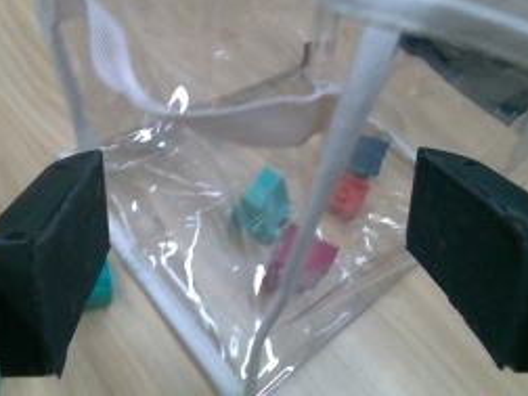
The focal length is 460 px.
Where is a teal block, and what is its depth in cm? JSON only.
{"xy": [260, 212], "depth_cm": 28.1}
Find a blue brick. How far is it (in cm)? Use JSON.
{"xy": [365, 160], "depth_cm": 34.3}
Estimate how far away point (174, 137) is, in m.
0.346
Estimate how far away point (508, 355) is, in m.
0.073
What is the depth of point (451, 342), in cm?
27.8
